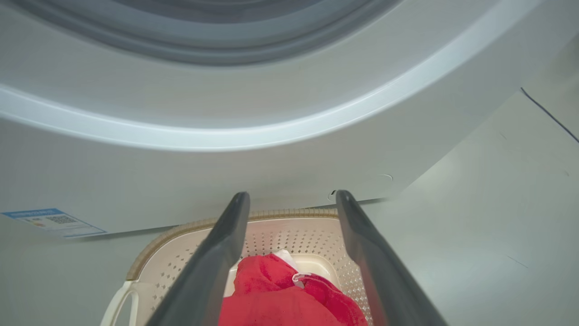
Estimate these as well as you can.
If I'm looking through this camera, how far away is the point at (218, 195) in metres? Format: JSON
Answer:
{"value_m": 0.280}
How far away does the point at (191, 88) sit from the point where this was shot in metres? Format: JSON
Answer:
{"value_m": 0.166}
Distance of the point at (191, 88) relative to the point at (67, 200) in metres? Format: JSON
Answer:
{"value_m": 0.193}
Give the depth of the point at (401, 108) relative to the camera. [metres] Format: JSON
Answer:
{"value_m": 0.204}
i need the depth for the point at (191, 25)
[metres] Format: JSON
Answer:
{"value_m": 0.132}
